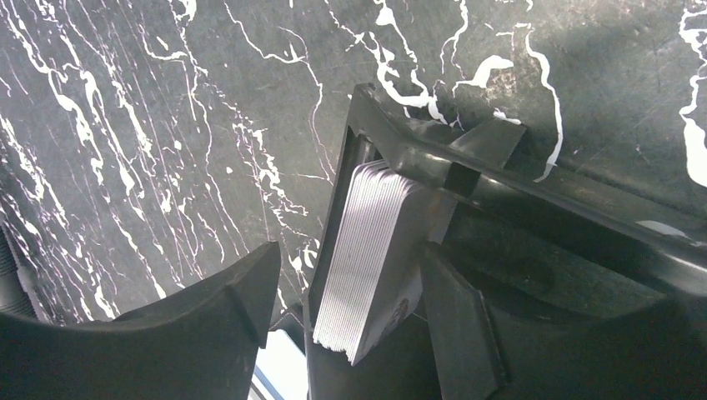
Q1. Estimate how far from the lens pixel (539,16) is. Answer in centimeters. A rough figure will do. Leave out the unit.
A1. 13

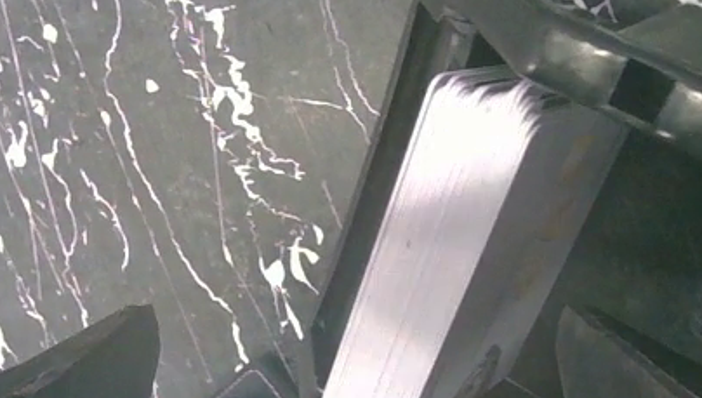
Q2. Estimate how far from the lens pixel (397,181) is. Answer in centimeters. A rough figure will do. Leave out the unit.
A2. 15

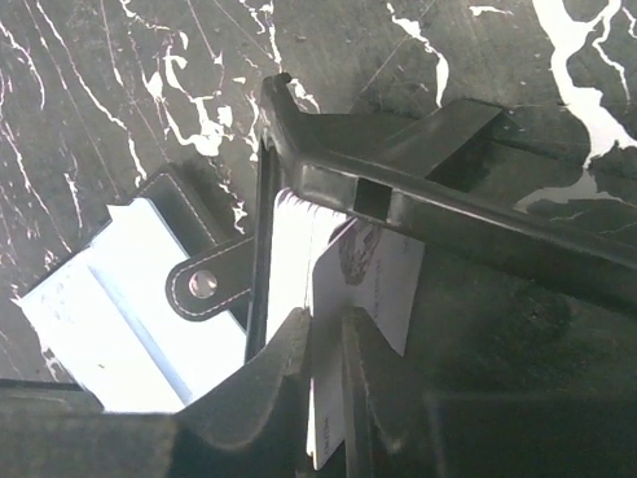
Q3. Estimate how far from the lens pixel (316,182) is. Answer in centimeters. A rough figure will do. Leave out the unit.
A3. 11

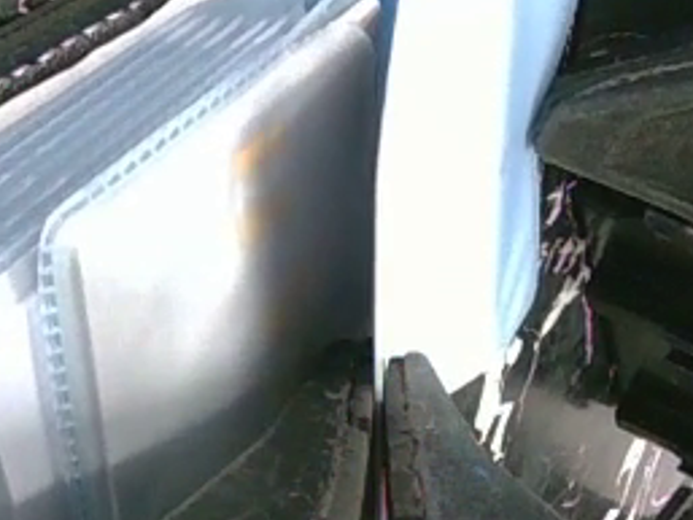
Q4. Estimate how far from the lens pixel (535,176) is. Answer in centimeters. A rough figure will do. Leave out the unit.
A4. 21

